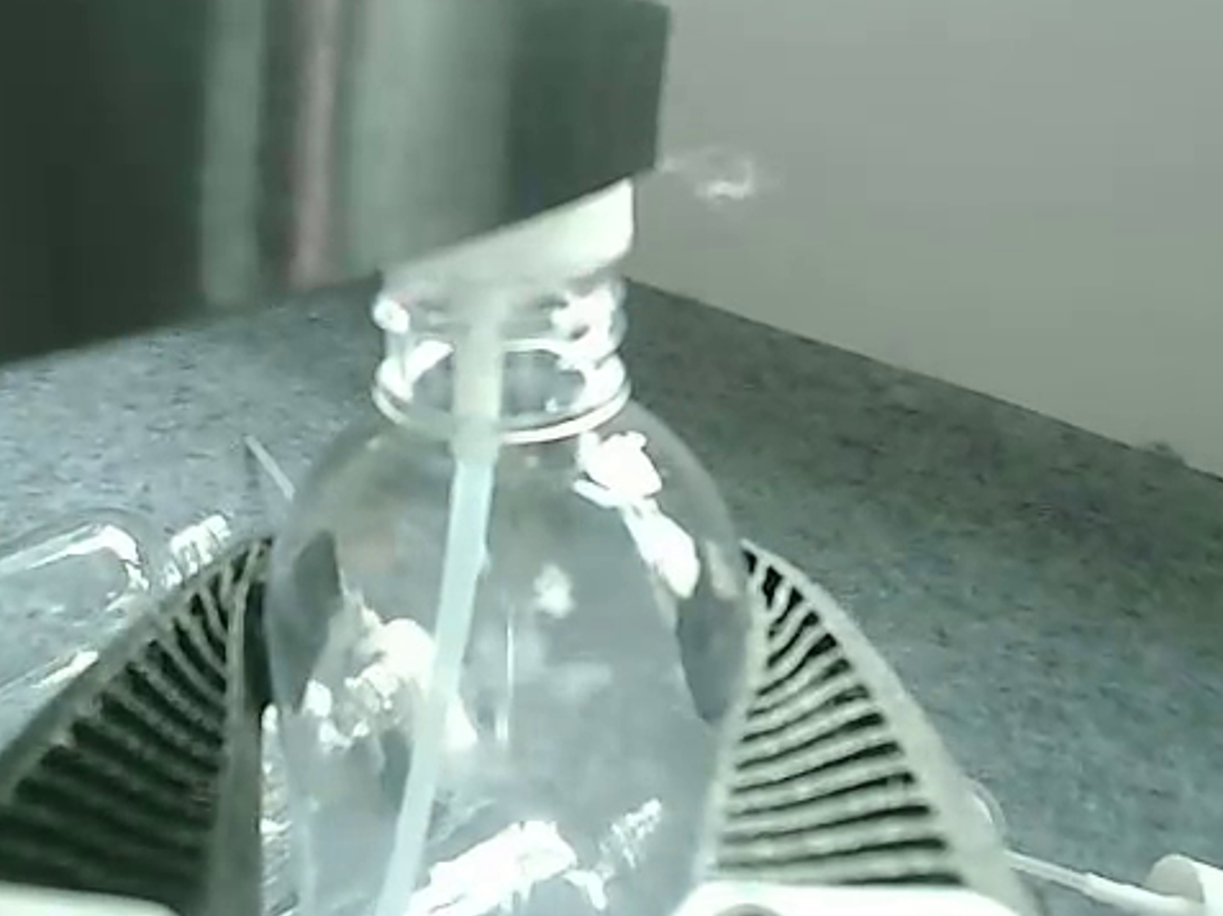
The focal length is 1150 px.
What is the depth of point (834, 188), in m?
0.45
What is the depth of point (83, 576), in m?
0.30
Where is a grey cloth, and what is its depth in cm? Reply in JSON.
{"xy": [1067, 591], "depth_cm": 34.2}
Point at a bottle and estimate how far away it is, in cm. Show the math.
Location: (573, 745)
Opposite edges: (266, 609), (737, 550)
Size in the image = sqrt((737 - 266)^2 + (609 - 550)^2) = 475 px
Physical size ≈ 4.5 cm
Depth = focal length * physical size / size in the image = 1150 * 4.5 / 475 = 10.9 cm
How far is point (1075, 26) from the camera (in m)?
0.39
